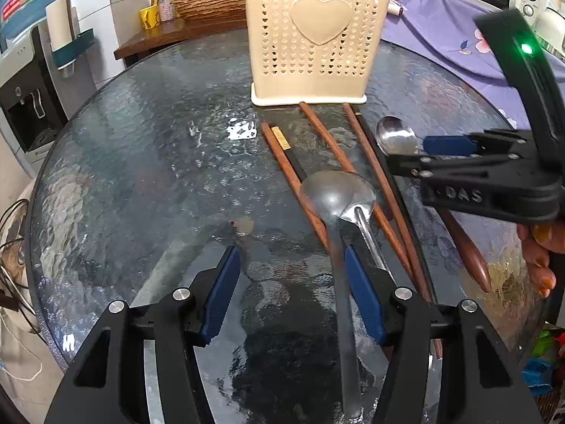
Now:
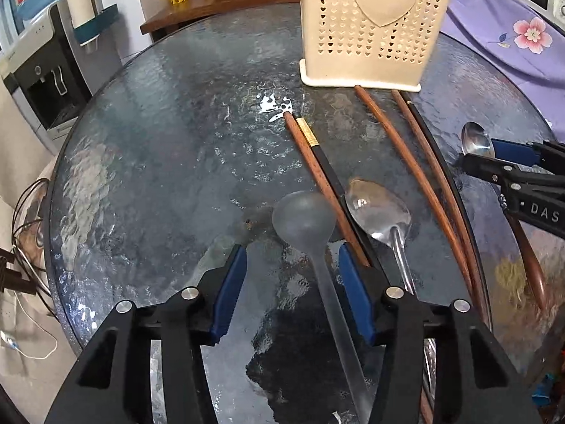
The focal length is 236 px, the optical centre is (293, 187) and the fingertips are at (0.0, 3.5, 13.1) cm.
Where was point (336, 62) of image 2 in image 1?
[281, 82]
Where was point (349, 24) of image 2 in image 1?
[290, 46]
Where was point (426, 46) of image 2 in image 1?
[366, 58]
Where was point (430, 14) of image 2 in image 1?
[367, 27]
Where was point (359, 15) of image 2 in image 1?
[299, 36]
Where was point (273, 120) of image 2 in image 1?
[228, 139]
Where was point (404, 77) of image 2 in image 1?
[348, 90]
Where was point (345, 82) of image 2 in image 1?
[291, 100]
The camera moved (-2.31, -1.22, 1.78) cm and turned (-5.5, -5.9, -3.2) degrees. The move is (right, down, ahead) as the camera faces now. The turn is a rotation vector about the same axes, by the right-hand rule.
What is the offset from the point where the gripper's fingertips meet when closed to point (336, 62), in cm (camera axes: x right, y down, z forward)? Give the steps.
Same point in image 1: (281, 82)
Lens distortion: too large to triangulate
Estimated depth ≈ 19.6 cm
Right of the camera ≈ 4.0 cm
Down from the camera ≈ -11.7 cm
From the fingertips = (right, down, depth) − fingertips = (4.0, -11.7, 19.6) − (0.0, 3.5, 13.1) = (4.0, -15.2, 6.5) cm
Between the fingers? no
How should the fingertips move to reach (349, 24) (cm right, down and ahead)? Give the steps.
Same point in image 1: (290, 46)
Lens distortion: too large to triangulate
Estimated depth ≈ 16.2 cm
Right of the camera ≈ 4.8 cm
Down from the camera ≈ -13.9 cm
From the fingertips = (right, down, depth) − fingertips = (4.8, -13.9, 16.2) − (0.0, 3.5, 13.1) = (4.8, -17.4, 3.1) cm
Between the fingers? no
